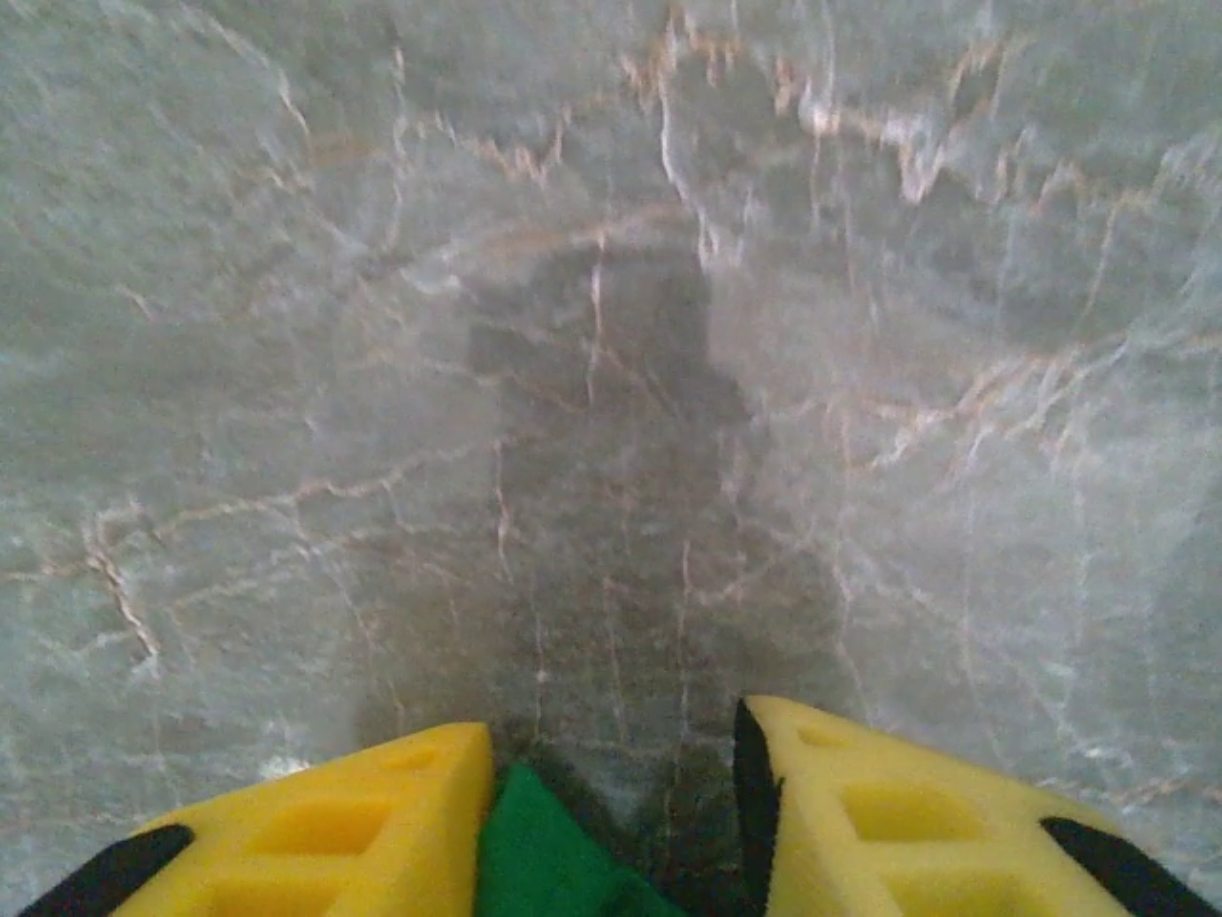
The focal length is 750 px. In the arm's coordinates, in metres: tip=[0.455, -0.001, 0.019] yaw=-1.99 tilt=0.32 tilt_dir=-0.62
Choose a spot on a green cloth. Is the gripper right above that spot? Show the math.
Green cloth: pixel (541, 868)
Where the gripper would land: (609, 724)
Offset right in the picture ≈ -0.008 m
Offset up in the picture ≈ -0.014 m
Picture right, in the arm's axes = (cos(yaw), sin(yaw)) = (cos(-1.99), sin(-1.99)) = (-0.407, -0.913)
Picture up, in the arm's axes = (-sin(yaw), cos(yaw)) = (0.913, -0.407)
Move = offset right × picture right + offset up × picture up = -0.008 × (-0.407, -0.913) + (-0.014) × (0.913, -0.407) = (-0.010, 0.013) m
New position = tip + move = (0.455, -0.001) + (-0.010, 0.013) = (0.445, 0.012) m
Distance to move = √((-0.010)² + 0.013²) = 0.016 m
Lined up (within 0.02 m)? 0.016 < 0.02, so yes
